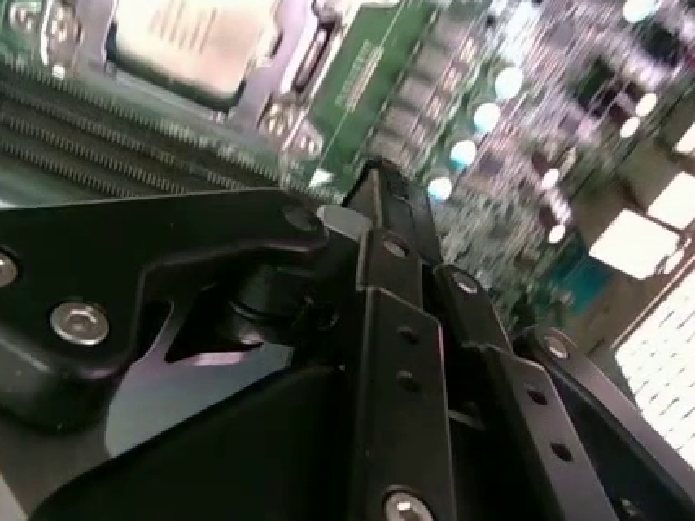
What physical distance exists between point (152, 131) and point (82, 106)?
0.076 ft

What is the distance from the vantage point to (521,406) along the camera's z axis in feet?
0.300

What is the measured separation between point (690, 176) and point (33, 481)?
0.619 ft

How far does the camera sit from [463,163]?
21.0cm

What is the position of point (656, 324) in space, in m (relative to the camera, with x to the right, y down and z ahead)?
(0.097, 0.020, 0.203)

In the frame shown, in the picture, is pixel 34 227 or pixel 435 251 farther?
pixel 435 251

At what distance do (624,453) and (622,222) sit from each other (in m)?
0.110

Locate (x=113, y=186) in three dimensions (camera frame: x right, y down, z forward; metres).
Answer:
(-0.082, -0.026, 0.225)

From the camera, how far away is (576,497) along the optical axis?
0.079 meters

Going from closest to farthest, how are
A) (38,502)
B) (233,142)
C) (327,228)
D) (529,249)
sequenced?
(38,502) → (327,228) → (233,142) → (529,249)

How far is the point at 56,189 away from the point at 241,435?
0.181m

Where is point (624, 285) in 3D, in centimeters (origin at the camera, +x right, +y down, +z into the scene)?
(9.5, 0.9, 22.1)

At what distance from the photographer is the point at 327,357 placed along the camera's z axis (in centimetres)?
10.0

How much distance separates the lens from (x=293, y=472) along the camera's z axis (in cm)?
7.4

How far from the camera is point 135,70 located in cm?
19.6

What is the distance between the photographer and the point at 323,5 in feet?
0.607

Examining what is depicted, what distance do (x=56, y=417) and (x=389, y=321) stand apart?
0.151ft

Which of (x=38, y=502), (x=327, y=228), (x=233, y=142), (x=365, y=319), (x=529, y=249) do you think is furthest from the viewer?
(x=529, y=249)

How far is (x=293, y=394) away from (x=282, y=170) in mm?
146

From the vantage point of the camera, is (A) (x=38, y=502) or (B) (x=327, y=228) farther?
(B) (x=327, y=228)

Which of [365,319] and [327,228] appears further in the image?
[327,228]

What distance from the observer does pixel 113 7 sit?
184mm

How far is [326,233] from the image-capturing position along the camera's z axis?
0.117m
